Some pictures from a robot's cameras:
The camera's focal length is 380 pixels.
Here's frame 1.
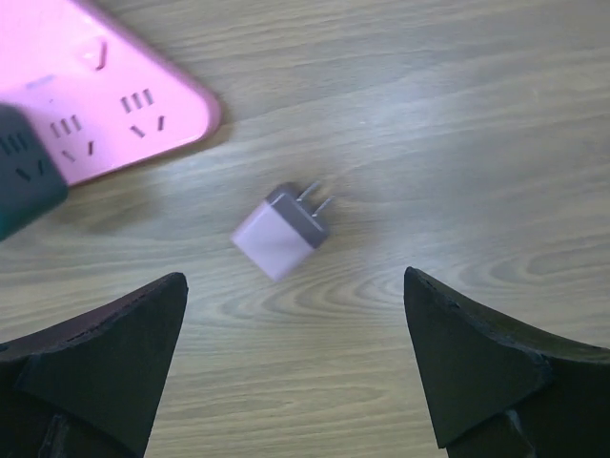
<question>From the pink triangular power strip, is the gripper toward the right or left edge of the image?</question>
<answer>Right</answer>
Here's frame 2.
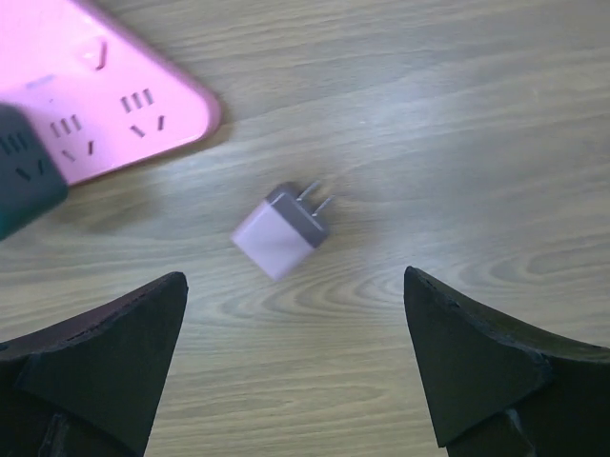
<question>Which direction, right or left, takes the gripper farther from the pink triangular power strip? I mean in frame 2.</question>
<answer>Right</answer>
